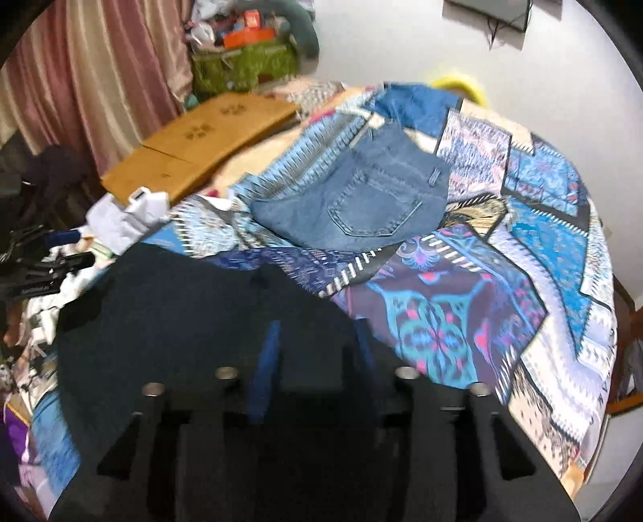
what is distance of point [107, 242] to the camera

That's 0.454 m.

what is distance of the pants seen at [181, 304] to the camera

That's 0.193 m.

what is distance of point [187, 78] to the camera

That's 1.092 m.

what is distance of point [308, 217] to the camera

That's 0.343 m.

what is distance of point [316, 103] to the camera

That's 0.691 m.

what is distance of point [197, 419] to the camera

That's 0.052 m.

